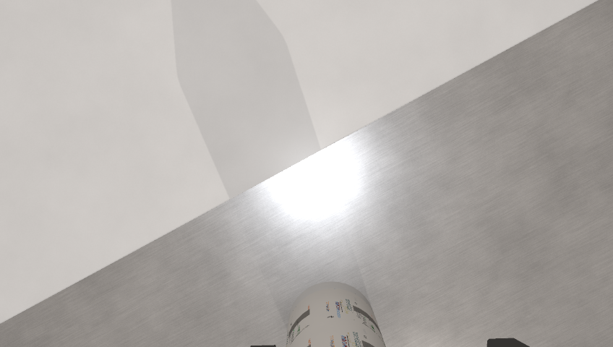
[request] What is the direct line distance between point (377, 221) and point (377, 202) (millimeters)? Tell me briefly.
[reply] It comes to 14 mm.
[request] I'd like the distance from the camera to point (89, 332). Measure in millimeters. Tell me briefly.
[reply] Its depth is about 368 mm.
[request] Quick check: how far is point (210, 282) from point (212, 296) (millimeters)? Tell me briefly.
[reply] Close to 11 mm.
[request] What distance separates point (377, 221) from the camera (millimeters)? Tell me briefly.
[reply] 359 mm from the camera.
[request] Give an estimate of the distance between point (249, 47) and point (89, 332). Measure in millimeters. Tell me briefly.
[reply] Roughly 241 mm.
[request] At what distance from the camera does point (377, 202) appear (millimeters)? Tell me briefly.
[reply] Somewhere near 357 mm.
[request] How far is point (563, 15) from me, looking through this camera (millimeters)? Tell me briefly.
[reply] 343 mm.
